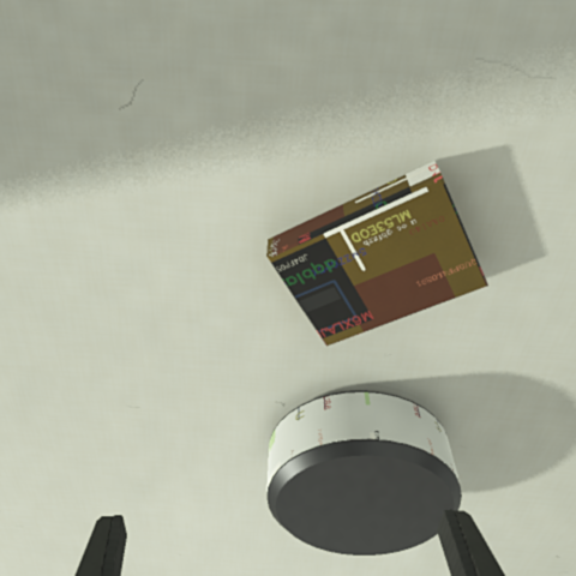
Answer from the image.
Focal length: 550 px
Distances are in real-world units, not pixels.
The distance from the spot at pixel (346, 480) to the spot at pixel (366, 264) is 97 millimetres.
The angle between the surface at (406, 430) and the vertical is 0 degrees.
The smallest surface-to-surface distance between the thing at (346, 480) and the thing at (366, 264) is 36 millimetres.
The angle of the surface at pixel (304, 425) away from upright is 0 degrees.
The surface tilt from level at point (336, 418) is 90 degrees.
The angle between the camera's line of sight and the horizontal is 54 degrees.
